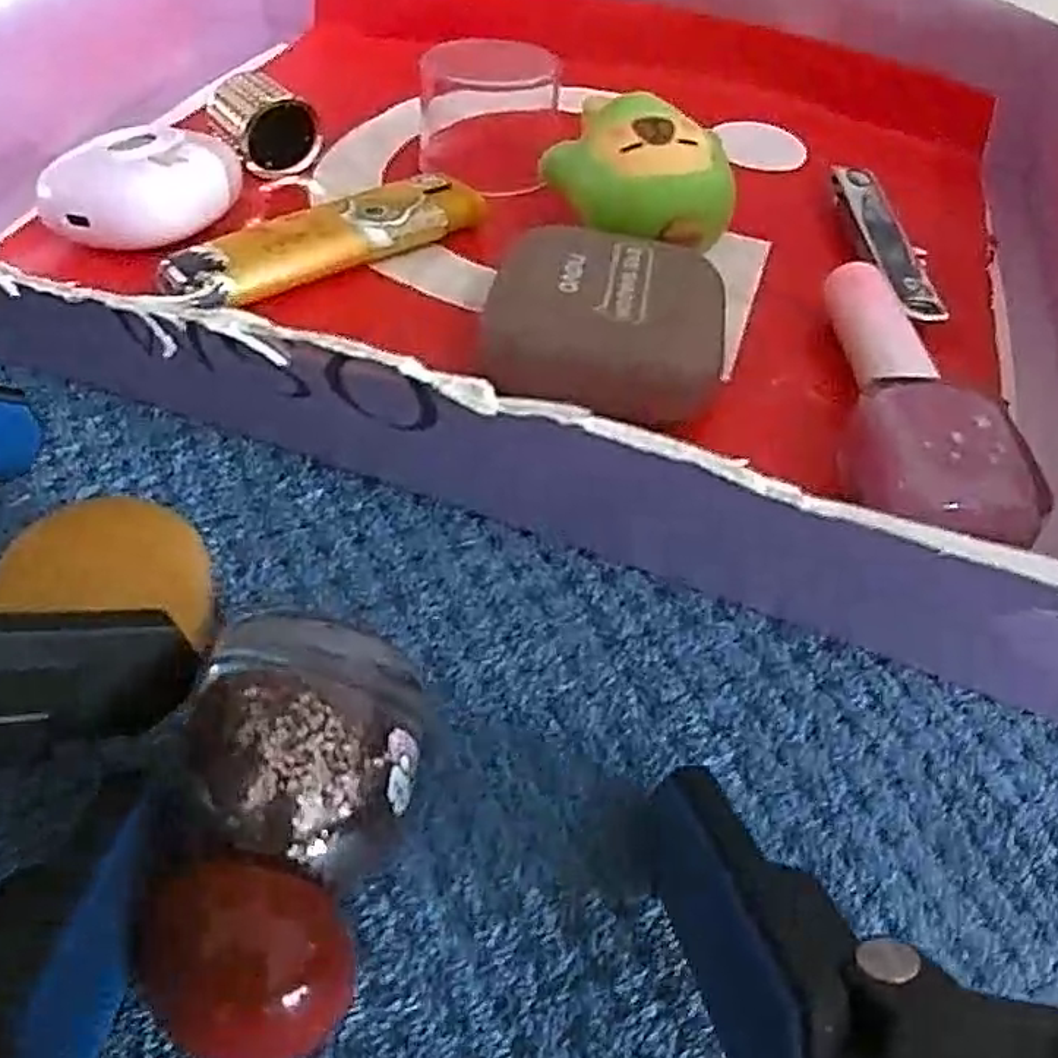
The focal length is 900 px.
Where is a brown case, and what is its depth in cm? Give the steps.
Location: (612, 325)
Opposite edges: (486, 302), (723, 347)
Apparent span = sqrt((723 - 486)^2 + (347 - 302)^2) = 241 px
Actual span ≈ 4.7 cm
Depth = focal length * actual span / apparent span = 900 * 4.7 / 241 = 17.6 cm
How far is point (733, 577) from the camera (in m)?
0.135
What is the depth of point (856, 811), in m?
0.119
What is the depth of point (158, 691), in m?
0.120
